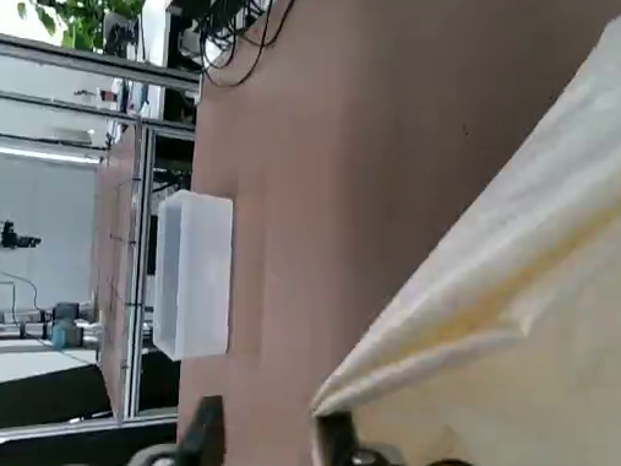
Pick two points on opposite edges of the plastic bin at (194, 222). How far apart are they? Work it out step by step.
True span ≈ 30.0 cm
Opposite edges: (189, 356), (196, 193)
Span in the image = √((196 - 189)² + (356 - 193)²) = 163 px
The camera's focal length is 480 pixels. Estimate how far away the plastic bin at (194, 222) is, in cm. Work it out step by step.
Depth = focal length × true span / span in the image = 480 × 30.0 / 163 = 88.3 cm
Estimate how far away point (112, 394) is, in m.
1.94
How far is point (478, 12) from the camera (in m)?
0.39
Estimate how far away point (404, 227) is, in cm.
46.0
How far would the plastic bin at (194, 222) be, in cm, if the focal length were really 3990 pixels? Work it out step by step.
Depth = focal length × true span / span in the image = 3990 × 30.0 / 163 = 734.4 cm
